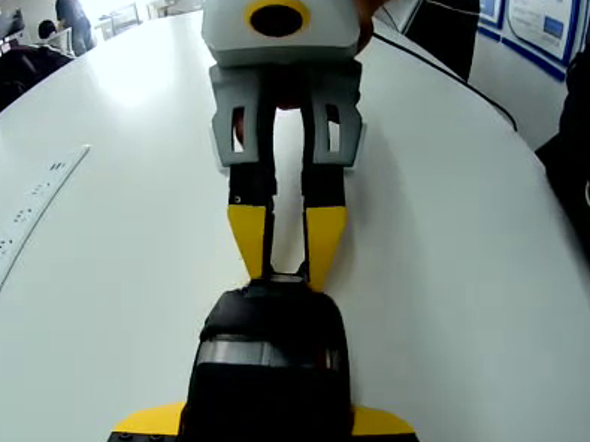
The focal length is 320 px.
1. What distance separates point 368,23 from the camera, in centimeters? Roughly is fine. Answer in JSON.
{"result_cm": 18}
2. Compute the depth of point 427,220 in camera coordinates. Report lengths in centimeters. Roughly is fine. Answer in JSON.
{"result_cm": 23}
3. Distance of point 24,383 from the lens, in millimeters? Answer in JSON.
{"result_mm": 127}
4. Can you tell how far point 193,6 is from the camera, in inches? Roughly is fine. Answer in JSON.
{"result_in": 157}
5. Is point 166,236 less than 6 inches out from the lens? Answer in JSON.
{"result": false}
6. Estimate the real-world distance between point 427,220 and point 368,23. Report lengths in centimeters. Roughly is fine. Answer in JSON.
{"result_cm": 15}
